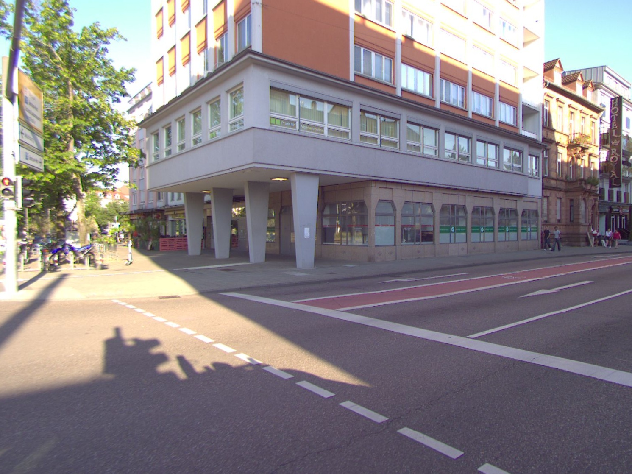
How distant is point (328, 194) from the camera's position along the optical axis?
23485mm

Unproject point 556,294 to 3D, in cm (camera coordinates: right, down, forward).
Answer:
(601, 139, 1020)

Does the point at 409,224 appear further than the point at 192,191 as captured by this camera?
No

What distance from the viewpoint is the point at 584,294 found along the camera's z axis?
10.0 metres

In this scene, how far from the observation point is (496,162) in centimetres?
2808

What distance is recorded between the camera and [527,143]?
30.0 meters

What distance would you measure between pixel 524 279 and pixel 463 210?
13.3 metres

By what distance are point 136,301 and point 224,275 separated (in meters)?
4.98

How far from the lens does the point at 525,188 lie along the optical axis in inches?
1175

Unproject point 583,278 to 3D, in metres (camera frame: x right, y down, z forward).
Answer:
(8.81, 1.32, 13.45)

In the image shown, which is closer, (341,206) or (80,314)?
(80,314)

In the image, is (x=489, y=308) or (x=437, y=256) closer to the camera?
(x=489, y=308)

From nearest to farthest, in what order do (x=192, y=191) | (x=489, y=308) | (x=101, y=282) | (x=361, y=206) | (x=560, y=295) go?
(x=489, y=308) < (x=560, y=295) < (x=101, y=282) < (x=361, y=206) < (x=192, y=191)

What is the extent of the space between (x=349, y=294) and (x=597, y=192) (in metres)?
39.5

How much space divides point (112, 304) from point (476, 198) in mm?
22839

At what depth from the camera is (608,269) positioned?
1637 centimetres

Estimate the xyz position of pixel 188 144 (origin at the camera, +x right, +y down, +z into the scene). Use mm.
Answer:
(-6351, -4473, 21464)

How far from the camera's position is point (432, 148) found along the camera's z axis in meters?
23.9

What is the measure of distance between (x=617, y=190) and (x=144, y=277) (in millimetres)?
48140

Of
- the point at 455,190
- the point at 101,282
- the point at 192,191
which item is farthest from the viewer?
the point at 192,191

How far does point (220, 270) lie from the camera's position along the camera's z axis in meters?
17.7

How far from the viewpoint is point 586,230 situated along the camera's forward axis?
3508 centimetres

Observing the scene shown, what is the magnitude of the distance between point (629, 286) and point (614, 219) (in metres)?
39.9
